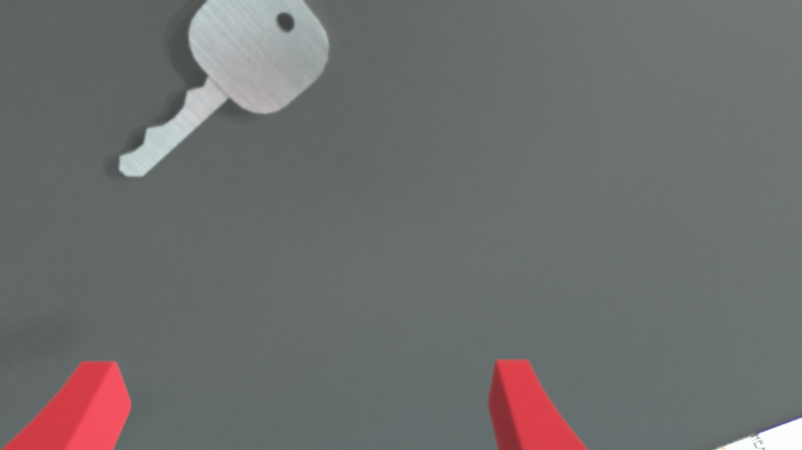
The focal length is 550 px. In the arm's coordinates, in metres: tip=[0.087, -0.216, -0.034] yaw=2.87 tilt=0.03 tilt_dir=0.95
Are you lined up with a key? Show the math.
Key: pixel (239, 68)
Going straight down, the gripper lands at: (326, 221)
Offset right in the image ≈ -0.016 m
Offset up in the image ≈ 0.040 m
Image right, in the arm's axes = (cos(yaw), sin(yaw)) = (cos(2.87), sin(2.87)) = (-0.963, 0.268)
Image up, in the arm's axes = (-sin(yaw), cos(yaw)) = (-0.268, -0.963)
Move = offset right × image right + offset up × image up = -0.016 × (-0.963, 0.268) + 0.040 × (-0.268, -0.963) = (0.005, -0.043) m
Target = tip + move = (0.087, -0.216) + (0.005, -0.043) = (0.092, -0.259) m
Distance to move = √(0.005² + (-0.043)²) = 0.043 m
Lined up (within 0.02 m)? 0.043 ≥ 0.02, so no
